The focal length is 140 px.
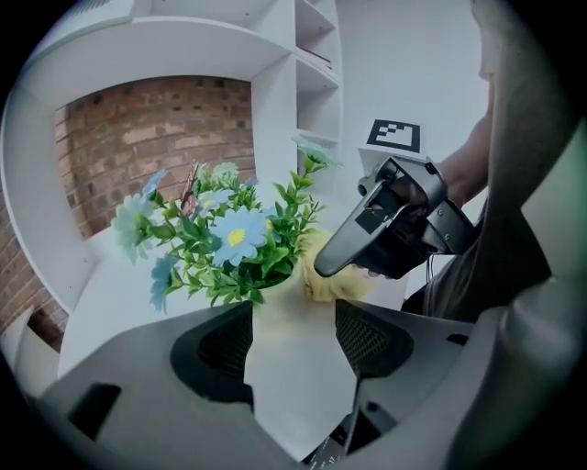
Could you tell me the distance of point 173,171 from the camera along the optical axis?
0.385 m

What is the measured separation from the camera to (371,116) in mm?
398

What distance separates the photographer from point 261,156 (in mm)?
490

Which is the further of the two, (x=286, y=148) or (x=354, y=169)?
(x=354, y=169)

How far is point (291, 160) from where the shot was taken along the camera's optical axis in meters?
0.403

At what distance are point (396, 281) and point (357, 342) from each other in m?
0.201

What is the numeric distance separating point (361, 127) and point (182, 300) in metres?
0.744

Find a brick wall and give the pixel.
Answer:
(155, 138)

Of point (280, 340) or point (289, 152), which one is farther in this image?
point (289, 152)

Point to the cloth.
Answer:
(330,280)

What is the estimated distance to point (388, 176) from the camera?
11.1cm

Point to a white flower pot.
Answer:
(299, 368)

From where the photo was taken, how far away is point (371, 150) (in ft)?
0.352

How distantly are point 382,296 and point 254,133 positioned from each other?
25.25 inches

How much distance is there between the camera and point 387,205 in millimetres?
107

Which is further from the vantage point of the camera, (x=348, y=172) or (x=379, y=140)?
(x=348, y=172)

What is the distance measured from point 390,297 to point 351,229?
0.155 m

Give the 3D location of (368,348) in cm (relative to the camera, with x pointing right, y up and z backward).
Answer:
(3.8, -5.9, -5.4)

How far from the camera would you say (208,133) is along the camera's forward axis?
0.417 metres

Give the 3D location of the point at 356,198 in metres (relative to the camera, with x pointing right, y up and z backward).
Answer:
(0.281, 0.156, -0.583)
